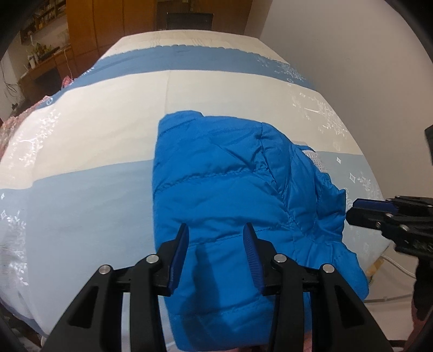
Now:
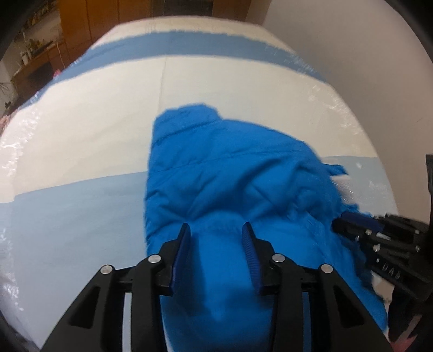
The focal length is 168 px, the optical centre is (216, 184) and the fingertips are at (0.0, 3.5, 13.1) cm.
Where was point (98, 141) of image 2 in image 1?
[114, 137]
